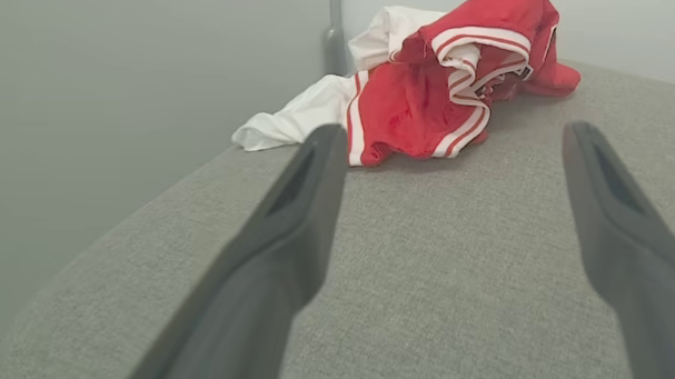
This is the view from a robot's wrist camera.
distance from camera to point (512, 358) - 10 inches.
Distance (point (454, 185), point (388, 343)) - 5 inches.
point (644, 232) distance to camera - 3 inches.
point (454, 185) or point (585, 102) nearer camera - Point (454, 185).
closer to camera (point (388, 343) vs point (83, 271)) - Point (388, 343).
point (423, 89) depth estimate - 15 inches.
